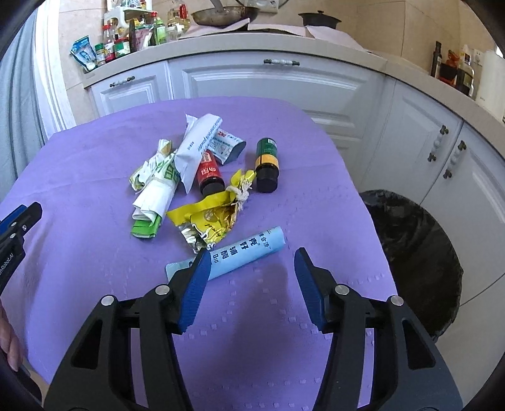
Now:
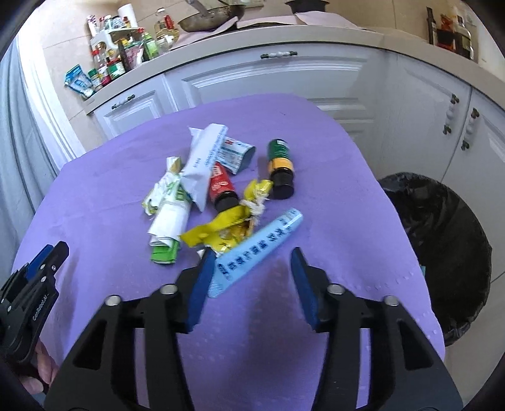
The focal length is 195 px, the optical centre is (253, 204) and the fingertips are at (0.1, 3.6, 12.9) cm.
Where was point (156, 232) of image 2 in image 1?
[141, 205]
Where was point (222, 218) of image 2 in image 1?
[207, 201]
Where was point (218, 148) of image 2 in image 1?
[211, 136]
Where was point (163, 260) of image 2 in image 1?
[143, 234]
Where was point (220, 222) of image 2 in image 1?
[205, 204]
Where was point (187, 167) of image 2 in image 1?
[180, 148]
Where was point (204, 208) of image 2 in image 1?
[190, 190]
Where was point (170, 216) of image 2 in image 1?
[157, 192]
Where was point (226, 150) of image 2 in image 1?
[218, 141]
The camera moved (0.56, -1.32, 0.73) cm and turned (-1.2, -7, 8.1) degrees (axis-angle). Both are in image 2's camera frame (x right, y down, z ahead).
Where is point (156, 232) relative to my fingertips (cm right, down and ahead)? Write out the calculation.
In image 1: (141, 205)
Lens distortion: significant, but it mostly cancels in the depth
Without the rotation = (141, 205) rotated by (1.2, 7, -8.1) degrees = (172, 214)
Parallax in y = 214 − 232 = -18 px
Pixels from centre = 214 − 204 = 10 px
Depth = (focal length × move down − pixels from centre × move ahead) / parallax = (195 × (-1.32) − 10 × 0.73) / (-18) = (-257.4 − 7.3) / (-18) = -264.7 / (-18) = 14.7 cm
Right of the camera ≈ -8.1 cm
Down from the camera ≈ 2.3 cm
From the fingertips = (right, down, depth) − fingertips = (-8.1, 2.3, 14.7) − (0.1, 3.6, 12.9) = (-8.2, -1.3, 1.8) cm
Is that point where the fingertips would close? no
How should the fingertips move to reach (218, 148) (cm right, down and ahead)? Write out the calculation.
In image 1: (211, 136)
Lens distortion: too large to triangulate
Estimated depth ≈ 19.2 cm
Right of the camera ≈ -3.6 cm
Down from the camera ≈ -5.7 cm
From the fingertips = (right, down, depth) − fingertips = (-3.6, -5.7, 19.2) − (0.1, 3.6, 12.9) = (-3.7, -9.3, 6.3) cm
Is that point where the fingertips would close? no
